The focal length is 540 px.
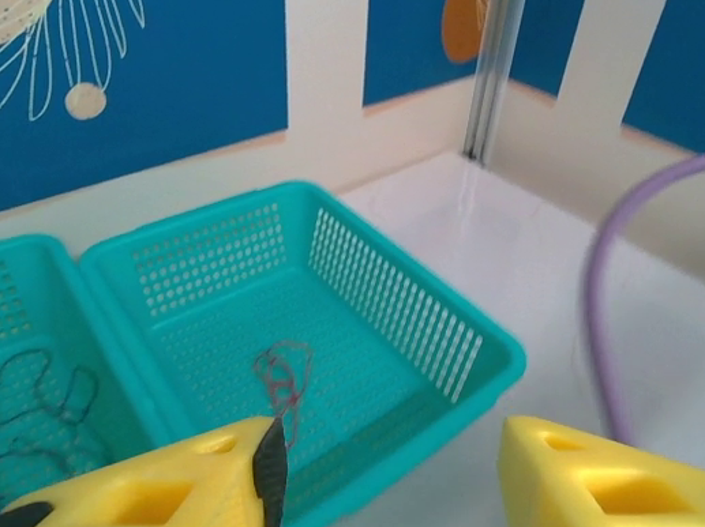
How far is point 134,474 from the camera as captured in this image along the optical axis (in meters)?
0.07

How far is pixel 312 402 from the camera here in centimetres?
51.1

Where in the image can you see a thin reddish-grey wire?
(282,375)

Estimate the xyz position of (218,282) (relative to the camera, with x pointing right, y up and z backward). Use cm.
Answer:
(-14.8, -2.1, -60.7)

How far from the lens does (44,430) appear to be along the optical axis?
478mm

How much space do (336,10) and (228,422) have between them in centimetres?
47.9

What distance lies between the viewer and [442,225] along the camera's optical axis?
29.56 inches

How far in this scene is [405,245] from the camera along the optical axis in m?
0.71

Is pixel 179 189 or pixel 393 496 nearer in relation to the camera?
pixel 393 496

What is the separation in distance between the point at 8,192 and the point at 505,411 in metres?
0.51

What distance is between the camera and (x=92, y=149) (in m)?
0.54

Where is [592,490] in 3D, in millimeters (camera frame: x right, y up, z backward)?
(32, -31, -71)

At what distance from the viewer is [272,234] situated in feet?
2.05

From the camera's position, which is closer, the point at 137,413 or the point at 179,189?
the point at 137,413

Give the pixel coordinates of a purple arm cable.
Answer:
(600, 313)

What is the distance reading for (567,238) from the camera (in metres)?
0.74

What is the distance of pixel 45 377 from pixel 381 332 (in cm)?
32.3

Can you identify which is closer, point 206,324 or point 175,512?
point 175,512

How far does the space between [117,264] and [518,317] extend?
432 mm
